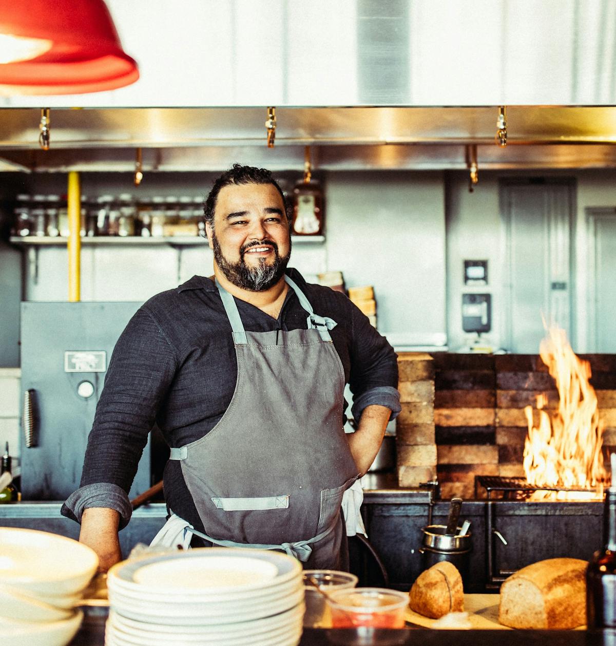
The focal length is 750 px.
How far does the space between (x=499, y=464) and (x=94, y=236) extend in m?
3.37

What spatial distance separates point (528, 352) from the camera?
5.61 meters

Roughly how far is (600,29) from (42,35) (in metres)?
2.11

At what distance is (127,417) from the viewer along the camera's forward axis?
5.24ft

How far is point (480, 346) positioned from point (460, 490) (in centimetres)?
253

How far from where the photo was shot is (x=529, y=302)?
5.68m

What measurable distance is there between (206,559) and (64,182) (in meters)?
5.17

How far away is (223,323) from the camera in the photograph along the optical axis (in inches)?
70.1

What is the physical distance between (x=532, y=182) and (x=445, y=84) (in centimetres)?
339

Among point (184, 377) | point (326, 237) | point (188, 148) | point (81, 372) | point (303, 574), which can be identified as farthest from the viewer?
point (326, 237)

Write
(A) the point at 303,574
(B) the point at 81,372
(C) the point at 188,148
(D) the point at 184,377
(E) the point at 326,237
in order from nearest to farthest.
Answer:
1. (A) the point at 303,574
2. (D) the point at 184,377
3. (B) the point at 81,372
4. (C) the point at 188,148
5. (E) the point at 326,237

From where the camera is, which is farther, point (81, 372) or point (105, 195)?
point (105, 195)

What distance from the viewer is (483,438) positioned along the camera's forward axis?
3012mm

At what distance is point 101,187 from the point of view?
18.1 feet

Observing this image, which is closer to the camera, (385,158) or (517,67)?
(517,67)

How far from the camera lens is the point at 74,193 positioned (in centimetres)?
490

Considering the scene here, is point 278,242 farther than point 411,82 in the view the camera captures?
No

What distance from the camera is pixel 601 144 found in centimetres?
344

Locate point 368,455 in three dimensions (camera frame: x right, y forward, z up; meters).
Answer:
(0.16, 1.97, -0.35)

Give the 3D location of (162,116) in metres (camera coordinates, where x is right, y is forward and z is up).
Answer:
(-0.58, 3.01, 0.83)

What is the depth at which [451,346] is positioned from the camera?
5.61 metres

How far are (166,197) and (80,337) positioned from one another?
10.4ft

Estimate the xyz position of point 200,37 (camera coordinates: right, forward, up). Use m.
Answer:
(-0.36, 2.51, 0.96)
